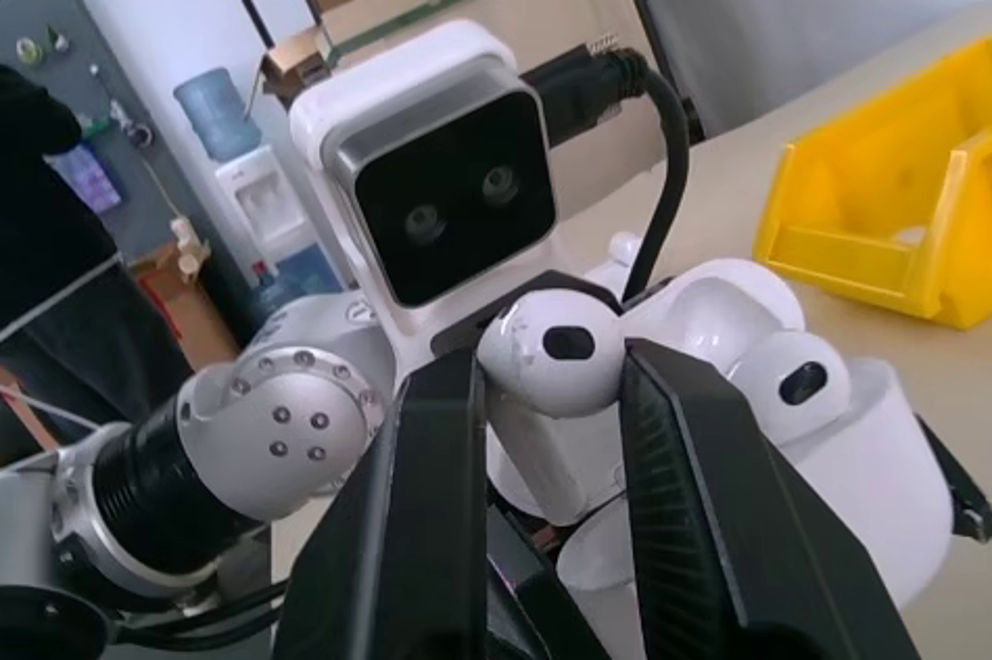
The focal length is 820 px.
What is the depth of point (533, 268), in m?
0.184
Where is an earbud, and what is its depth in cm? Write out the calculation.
Pixel: (552, 349)
Edges: (550, 291), (550, 414)
Span in the image = 414 - 291 = 123 px
Real span ≈ 1.5 cm
Depth = focal length · real span / span in the image = 820 · 1.5 / 123 = 10.0 cm
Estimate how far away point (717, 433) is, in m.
0.073
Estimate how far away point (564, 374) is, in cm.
9.5
